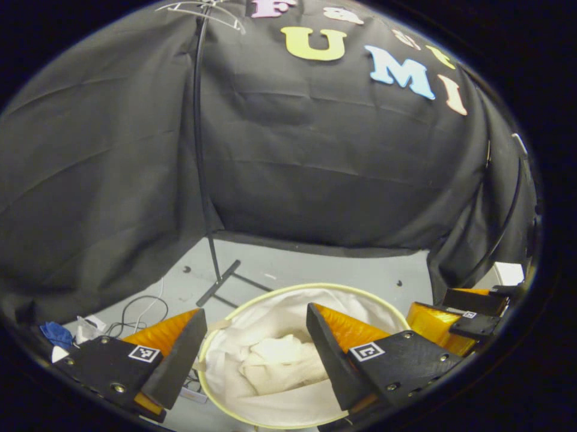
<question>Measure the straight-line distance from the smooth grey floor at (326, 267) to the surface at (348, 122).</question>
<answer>768 mm</answer>
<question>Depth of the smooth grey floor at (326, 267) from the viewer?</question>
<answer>941 mm</answer>
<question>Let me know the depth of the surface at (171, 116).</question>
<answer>621 mm</answer>
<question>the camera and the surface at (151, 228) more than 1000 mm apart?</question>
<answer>nope</answer>
